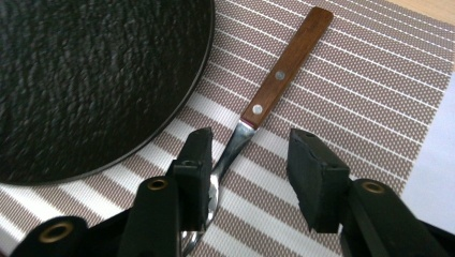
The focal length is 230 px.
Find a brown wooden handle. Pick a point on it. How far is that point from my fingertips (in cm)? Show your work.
Where the fingertips would meet: at (245, 142), depth ≈ 11.2 cm
Brown wooden handle: at (318, 19), depth ≈ 16.5 cm
Forward = object depth - fingertip depth = 16.5 - 11.2 = 5.3 cm
Right of the fingertips ≈ 5.6 cm
Down from the fingertips ≈ -8.4 cm
Distance = √(forward² + right² + down²) = √(5.3² + 5.6² + (-8.4)²) = 11.4 cm
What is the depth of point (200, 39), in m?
0.154
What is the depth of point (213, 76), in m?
0.170
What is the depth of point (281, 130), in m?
0.156
